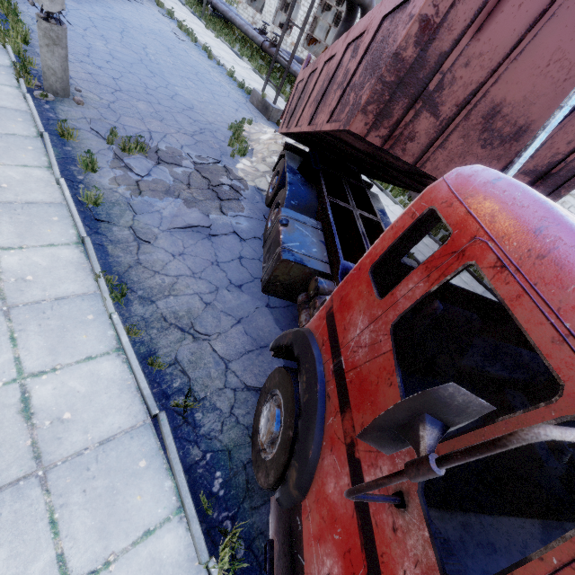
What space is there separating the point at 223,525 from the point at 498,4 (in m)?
5.56

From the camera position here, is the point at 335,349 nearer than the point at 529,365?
Yes

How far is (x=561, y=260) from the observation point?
1140mm

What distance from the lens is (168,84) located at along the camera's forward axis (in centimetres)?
1038

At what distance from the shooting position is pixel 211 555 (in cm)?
287

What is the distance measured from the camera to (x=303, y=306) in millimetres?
4250

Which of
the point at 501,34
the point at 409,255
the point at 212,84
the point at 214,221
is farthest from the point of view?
the point at 212,84

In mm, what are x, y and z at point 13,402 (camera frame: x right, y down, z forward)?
(-2806, 1171, 2939)

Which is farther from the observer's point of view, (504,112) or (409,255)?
(409,255)

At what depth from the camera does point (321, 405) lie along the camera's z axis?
7.32 feet

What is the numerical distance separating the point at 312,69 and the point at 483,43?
4290 mm

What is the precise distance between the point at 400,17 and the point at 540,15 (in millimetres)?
1182

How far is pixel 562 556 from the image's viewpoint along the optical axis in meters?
0.87

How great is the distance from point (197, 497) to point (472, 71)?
521cm

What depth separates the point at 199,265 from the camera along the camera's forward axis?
5.33 metres

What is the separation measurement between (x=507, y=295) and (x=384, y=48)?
299 centimetres

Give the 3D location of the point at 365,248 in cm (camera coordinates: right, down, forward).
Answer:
(134, -67, 495)

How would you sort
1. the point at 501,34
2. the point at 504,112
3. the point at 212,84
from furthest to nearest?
the point at 212,84, the point at 504,112, the point at 501,34

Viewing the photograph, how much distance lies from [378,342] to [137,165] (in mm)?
6708

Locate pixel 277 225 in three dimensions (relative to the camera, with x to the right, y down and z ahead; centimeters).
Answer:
(-17, -102, 475)

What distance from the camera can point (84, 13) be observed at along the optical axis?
11.2 metres

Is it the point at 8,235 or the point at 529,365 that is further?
the point at 8,235

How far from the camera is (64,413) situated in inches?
121
